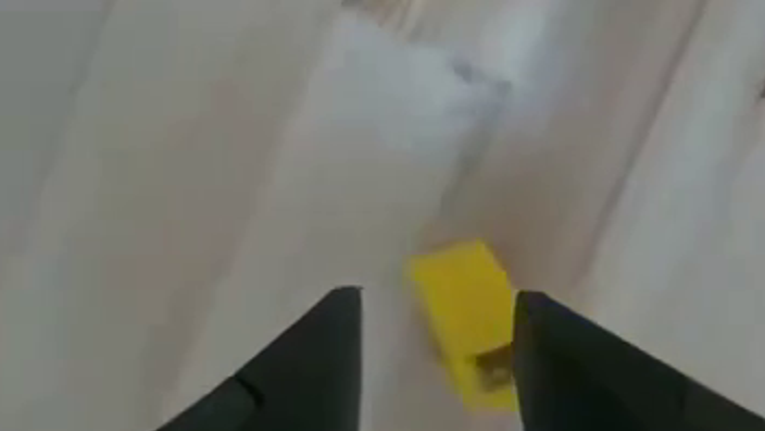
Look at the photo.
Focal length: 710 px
> gripper axis vs the small yellow block @ (463, 321): inside 1.9 inches? Reply YES or NO.
YES
